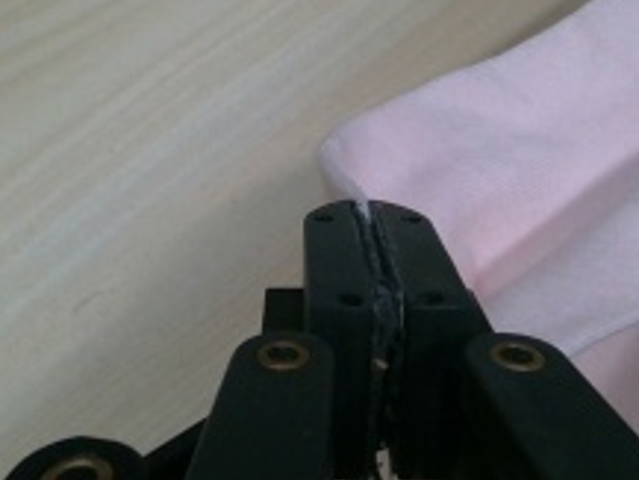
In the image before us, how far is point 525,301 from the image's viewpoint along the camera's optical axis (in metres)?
0.106

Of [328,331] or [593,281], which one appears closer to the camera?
[328,331]

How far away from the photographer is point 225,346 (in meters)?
0.172

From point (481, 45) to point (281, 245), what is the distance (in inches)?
3.94

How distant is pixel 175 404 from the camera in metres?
0.165

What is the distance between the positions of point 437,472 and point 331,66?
0.493ft

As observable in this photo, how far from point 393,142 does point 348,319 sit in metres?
0.057

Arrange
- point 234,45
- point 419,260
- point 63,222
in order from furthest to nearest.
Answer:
point 234,45
point 63,222
point 419,260

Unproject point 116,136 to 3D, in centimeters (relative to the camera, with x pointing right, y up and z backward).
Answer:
(-6.0, 3.1, -18.8)

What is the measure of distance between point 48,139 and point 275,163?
0.219 feet

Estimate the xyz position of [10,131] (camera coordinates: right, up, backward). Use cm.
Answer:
(-9.1, 3.2, -18.4)

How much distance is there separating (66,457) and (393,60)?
0.176m

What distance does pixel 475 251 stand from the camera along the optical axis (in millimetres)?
117

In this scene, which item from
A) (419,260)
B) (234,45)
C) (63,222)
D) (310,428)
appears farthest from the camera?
(234,45)

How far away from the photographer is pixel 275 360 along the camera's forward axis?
0.074 m

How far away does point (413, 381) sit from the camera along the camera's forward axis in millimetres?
82

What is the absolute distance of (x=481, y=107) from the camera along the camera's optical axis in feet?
0.427

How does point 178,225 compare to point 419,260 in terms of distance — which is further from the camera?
point 178,225

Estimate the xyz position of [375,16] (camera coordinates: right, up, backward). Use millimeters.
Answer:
(19, 76, -215)

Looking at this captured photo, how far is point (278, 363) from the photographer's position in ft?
0.239

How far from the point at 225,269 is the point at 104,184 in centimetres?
4.3

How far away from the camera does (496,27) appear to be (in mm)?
220

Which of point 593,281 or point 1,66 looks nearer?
point 593,281
